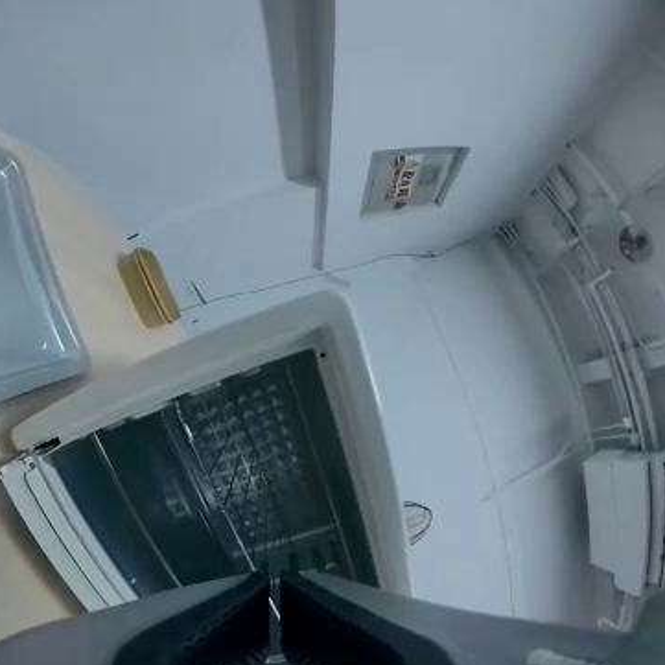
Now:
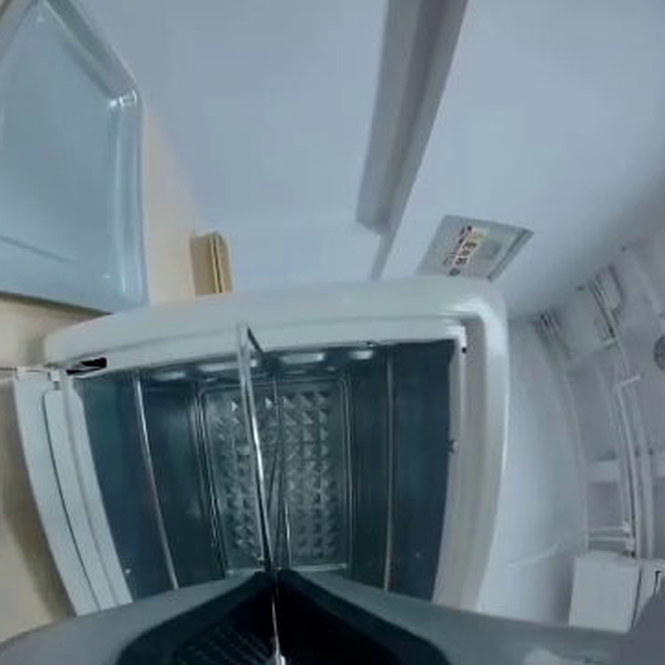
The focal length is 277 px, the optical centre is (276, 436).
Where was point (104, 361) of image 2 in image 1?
[58, 439]
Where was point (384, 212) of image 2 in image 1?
[311, 166]
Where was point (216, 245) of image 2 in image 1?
[142, 262]
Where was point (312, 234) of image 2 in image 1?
[245, 205]
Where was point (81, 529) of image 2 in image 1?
[84, 559]
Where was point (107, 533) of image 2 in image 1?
[105, 556]
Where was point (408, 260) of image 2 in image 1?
[348, 205]
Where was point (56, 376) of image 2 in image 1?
[29, 460]
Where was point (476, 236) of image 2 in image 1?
[411, 165]
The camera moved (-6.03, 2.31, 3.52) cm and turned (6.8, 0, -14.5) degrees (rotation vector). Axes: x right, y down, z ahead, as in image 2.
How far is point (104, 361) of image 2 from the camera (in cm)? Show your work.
Same point in image 1: (58, 439)
Lens distortion: too large to triangulate
Depth ≈ 14.0 cm
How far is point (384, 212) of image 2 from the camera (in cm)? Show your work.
Same point in image 1: (311, 166)
Lens distortion: too large to triangulate
Depth ≈ 110.0 cm
